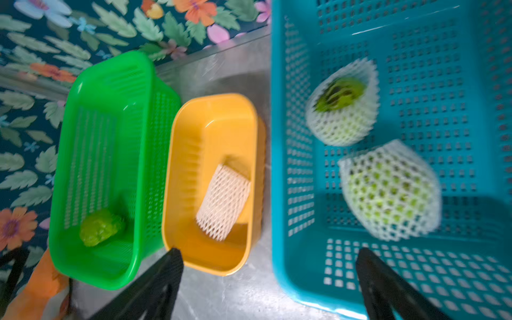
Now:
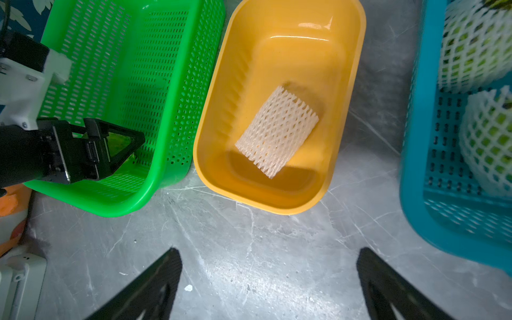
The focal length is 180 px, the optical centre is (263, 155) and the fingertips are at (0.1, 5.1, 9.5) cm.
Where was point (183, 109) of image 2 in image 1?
[154, 189]
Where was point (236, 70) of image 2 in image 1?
[187, 156]
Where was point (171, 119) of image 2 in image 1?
[142, 203]
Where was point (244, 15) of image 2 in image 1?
[183, 118]
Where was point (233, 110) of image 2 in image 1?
[193, 184]
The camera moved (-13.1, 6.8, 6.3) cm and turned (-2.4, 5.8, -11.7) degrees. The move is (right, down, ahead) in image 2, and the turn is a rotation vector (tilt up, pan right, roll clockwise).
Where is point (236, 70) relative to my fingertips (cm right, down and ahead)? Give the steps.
Match in image 1: (187, 156)
Lens distortion: small
Corrected for the turn = (187, 156) rotated by (2.4, -5.8, 11.7) degrees = (167, 130)
Parallax in x = 167 - 236 = -69 px
Pixels from centre = 167 - 263 = -96 px
Depth = (focal length * move right - pixels from centre * move ahead) / parallax = (180 * (-13.1) - (-96) * 6.3) / (-69) = (-2358 - (-604.8)) / (-69) = -1753.2 / (-69) = 25.4 cm
Right of the camera ≈ -4.0 cm
Down from the camera ≈ -11.3 cm
Offset = (right, down, depth) - fingertips = (-4.0, -11.3, 25.4) - (0.1, 5.1, 9.5) = (-4.1, -16.4, 15.9) cm
Would closing now pinch that exact spot? no
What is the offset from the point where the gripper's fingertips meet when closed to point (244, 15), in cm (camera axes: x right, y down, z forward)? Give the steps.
Match in image 1: (183, 118)
Lens distortion: small, but non-square pixels can throw off triangulation
Depth ≈ 23.6 cm
Right of the camera ≈ -2.6 cm
Down from the camera ≈ -17.3 cm
Offset = (right, down, depth) - fingertips = (-2.6, -17.3, 23.6) - (0.1, 5.1, 9.5) = (-2.7, -22.4, 14.1) cm
Would closing now pinch that exact spot? no
